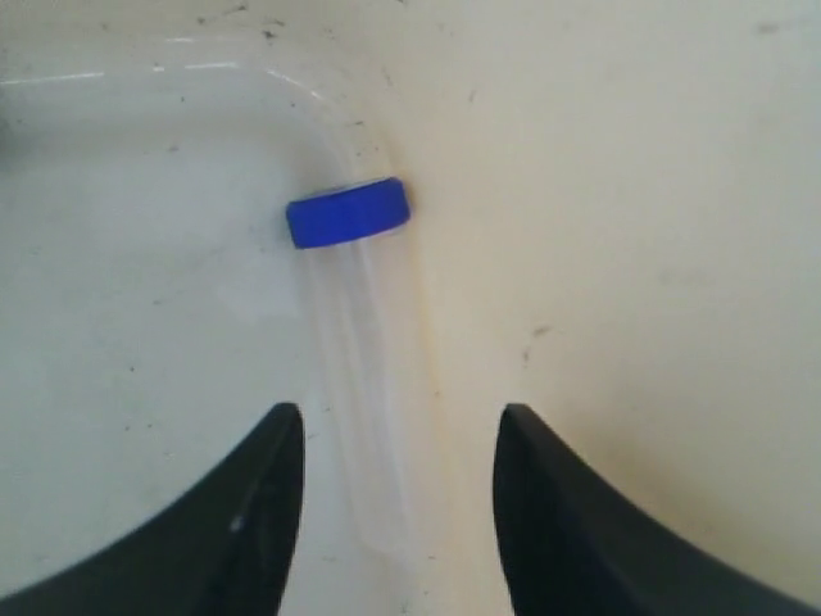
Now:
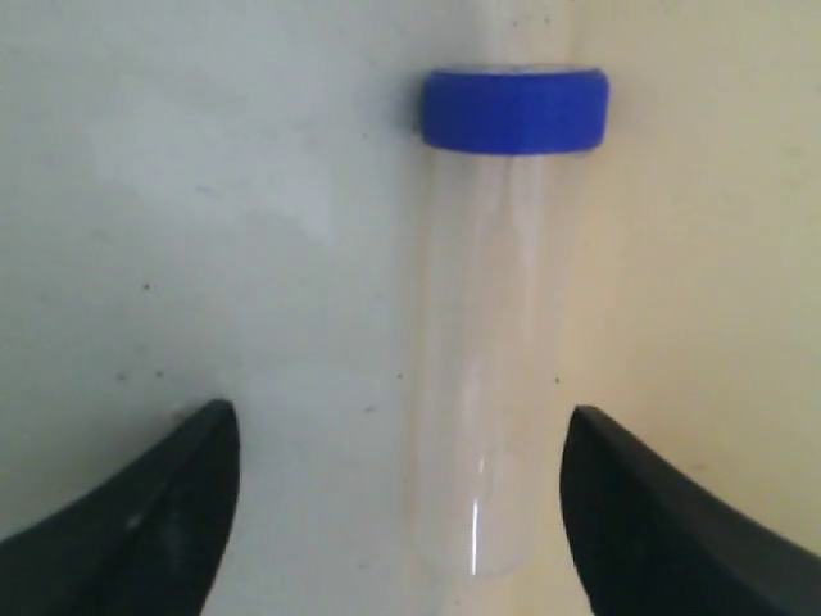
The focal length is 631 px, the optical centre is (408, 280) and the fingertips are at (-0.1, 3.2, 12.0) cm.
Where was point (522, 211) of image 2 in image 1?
[374, 274]
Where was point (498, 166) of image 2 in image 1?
[348, 248]
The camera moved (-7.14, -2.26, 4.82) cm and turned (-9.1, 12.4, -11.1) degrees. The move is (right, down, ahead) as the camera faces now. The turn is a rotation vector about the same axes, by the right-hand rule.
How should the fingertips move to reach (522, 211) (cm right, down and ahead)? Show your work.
Match in image 1: (374, 274)
Lens distortion: small
Corrected for the turn = (374, 274) rotated by (9.1, -12.4, 11.1) degrees = (244, 150)
Parallax in x = 244 - 522 = -278 px
Pixels from centre = 244 - 408 = -164 px
Depth = (focal length · move right - pixels from centre · move ahead) / parallax = (631 · (-7.14) - (-164) · 4.82) / (-278) = (-4505.34 - (-790.48)) / (-278) = -3714.86 / (-278) = 13.4 cm
Right of the camera = (x - centre x) · depth / focal length = (522 - 408) · 13.4 / 631 = 2.4 cm
Down from the camera = (y - centre y) · depth / focal length = (211 - 280) · 13.4 / 631 = -1.5 cm
Offset = (right, down, depth) - fingertips = (2.4, -1.5, 13.4) - (-0.1, 3.2, 12.0) = (2.5, -4.7, 1.4) cm
Would closing now pinch that exact spot? no
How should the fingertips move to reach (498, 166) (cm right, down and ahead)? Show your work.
Match in image 1: (348, 248)
Lens distortion: small
Corrected for the turn = (348, 248) rotated by (9.1, -12.4, 11.1) degrees = (221, 117)
Parallax in x = 221 - 498 = -277 px
Pixels from centre = 221 - 408 = -187 px
Depth = (focal length · move right - pixels from centre · move ahead) / parallax = (631 · (-7.14) - (-187) · 4.82) / (-277) = (-4505.34 - (-901.34)) / (-277) = -3604 / (-277) = 13.0 cm
Right of the camera = (x - centre x) · depth / focal length = (498 - 408) · 13.0 / 631 = 1.9 cm
Down from the camera = (y - centre y) · depth / focal length = (166 - 280) · 13.0 / 631 = -2.3 cm
Offset = (right, down, depth) - fingertips = (1.9, -2.3, 13.0) - (-0.1, 3.2, 12.0) = (2.0, -5.5, 1.0) cm
Would closing now pinch that exact spot? no
